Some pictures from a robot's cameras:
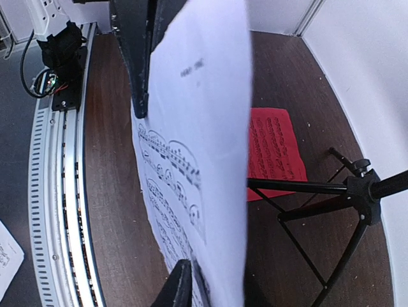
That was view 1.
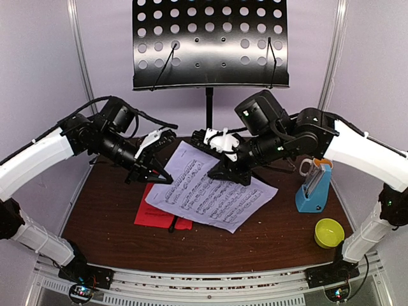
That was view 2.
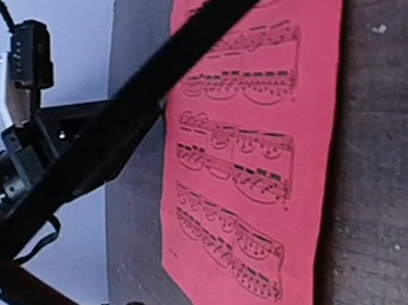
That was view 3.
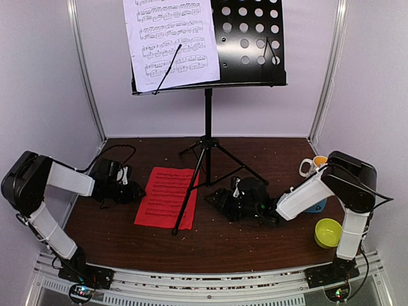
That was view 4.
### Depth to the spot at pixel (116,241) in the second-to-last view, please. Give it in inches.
21.9 in

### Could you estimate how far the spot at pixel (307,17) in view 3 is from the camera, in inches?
7.0 in

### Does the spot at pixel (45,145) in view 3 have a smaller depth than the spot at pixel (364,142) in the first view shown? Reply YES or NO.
YES

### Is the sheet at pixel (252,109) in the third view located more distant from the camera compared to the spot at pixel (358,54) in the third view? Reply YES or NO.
YES

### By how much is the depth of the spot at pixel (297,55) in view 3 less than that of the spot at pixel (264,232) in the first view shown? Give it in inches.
8.0 in

